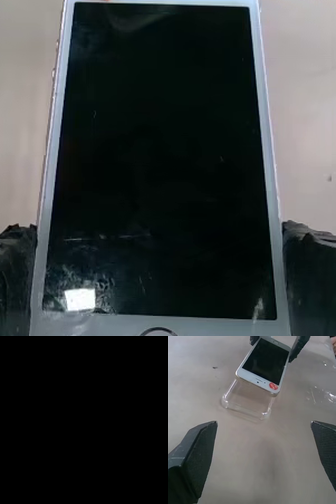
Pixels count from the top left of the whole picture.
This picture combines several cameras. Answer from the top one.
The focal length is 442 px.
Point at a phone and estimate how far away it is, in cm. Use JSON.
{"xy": [155, 164], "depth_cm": 10.6}
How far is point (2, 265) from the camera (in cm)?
7.8
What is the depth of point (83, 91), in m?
0.11
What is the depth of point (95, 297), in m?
0.10
